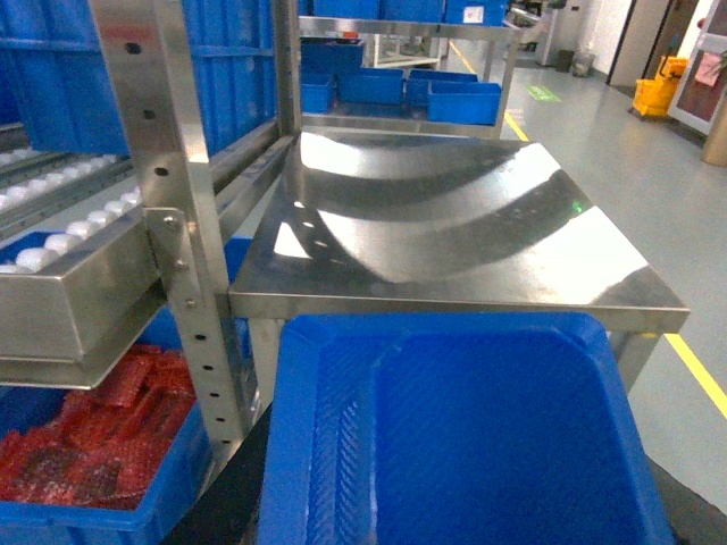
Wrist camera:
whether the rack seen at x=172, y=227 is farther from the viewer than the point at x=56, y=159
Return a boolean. false
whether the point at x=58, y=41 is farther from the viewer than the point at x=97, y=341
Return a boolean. true
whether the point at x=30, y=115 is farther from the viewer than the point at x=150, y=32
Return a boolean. true
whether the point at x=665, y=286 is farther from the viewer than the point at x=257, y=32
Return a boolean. false
